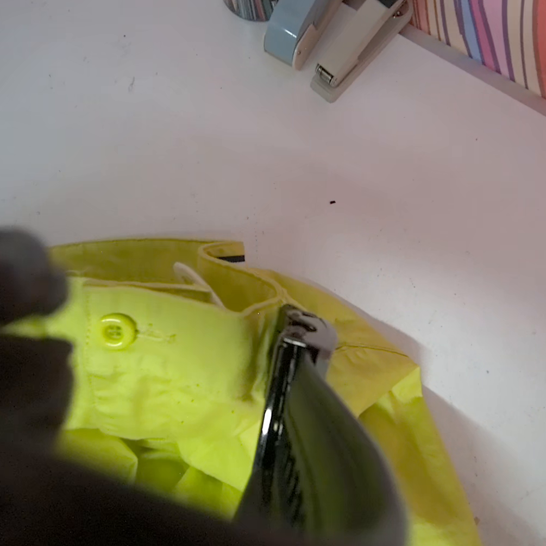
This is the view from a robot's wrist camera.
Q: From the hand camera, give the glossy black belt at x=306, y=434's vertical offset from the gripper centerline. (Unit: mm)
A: Go 28 mm up.
